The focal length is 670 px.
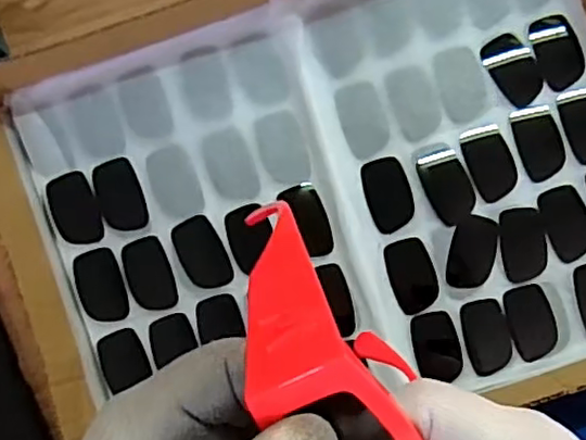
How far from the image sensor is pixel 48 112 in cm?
49.1

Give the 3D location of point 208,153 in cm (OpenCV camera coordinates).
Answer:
(-5.5, -4.3, 47.4)

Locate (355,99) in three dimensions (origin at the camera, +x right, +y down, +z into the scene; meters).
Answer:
(0.044, -0.081, 0.472)

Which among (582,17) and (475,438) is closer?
(475,438)

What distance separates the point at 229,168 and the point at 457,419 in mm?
293

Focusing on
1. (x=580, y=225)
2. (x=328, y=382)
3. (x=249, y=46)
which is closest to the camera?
(x=328, y=382)

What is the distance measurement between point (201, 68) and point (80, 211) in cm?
12.7

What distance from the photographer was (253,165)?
0.471 m

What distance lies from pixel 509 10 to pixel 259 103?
7.17 inches

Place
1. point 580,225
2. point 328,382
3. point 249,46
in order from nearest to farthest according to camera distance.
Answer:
point 328,382, point 580,225, point 249,46

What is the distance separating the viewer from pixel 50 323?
0.434 meters

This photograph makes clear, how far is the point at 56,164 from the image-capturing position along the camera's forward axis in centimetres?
48.6

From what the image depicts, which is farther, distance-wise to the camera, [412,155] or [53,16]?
[53,16]

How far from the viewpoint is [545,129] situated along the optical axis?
45.2cm

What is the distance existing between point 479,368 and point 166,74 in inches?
11.48

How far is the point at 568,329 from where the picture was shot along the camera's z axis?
0.428 meters

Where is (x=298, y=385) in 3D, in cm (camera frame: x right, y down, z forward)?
(0.2, 5.1, 20.3)

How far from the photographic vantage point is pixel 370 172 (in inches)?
18.22

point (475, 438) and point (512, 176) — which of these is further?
point (512, 176)

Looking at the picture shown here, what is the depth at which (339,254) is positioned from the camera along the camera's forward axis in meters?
0.456

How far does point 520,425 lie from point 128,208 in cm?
32.8

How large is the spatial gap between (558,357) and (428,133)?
0.175 meters

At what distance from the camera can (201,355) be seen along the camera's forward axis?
219 millimetres
